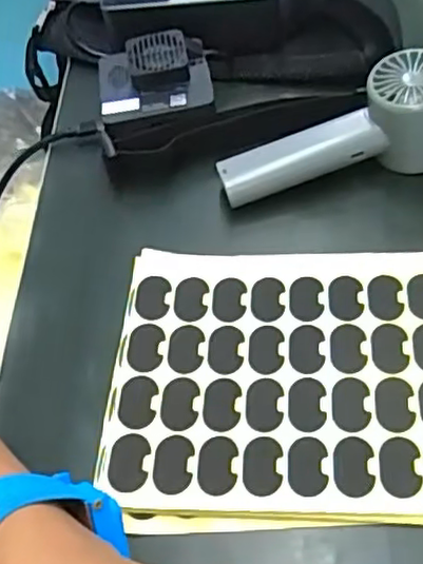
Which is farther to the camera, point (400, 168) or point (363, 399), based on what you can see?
point (400, 168)

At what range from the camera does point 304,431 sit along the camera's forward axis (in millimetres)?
334

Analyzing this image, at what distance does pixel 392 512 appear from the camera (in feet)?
1.00

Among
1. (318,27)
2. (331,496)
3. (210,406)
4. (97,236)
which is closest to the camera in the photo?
(331,496)

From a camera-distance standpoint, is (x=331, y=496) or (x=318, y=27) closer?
(x=331, y=496)

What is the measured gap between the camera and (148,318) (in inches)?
15.18

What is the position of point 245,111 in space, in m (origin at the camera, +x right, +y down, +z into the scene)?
(0.024, -0.117, 0.459)

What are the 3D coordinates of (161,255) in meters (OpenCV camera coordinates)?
(-0.029, -0.016, 0.408)

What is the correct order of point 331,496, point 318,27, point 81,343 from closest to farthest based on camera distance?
point 331,496 → point 81,343 → point 318,27

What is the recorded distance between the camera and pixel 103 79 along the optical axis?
488mm

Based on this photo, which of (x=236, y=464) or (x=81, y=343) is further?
(x=81, y=343)

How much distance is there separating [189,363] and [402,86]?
21.3 cm

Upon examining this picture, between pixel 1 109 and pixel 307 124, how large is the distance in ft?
1.57

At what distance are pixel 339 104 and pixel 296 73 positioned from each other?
0.08 meters

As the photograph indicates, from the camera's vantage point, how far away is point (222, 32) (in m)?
0.51

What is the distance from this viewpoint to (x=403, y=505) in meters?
0.31

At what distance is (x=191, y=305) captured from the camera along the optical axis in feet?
1.27

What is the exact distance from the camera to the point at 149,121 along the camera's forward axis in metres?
0.46

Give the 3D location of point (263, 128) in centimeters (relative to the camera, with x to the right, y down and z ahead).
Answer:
(3.5, -10.2, 44.3)

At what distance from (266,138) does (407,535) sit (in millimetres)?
256

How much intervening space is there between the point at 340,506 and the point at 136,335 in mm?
144

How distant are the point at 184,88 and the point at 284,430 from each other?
0.827 feet

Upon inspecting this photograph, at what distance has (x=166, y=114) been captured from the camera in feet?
1.52
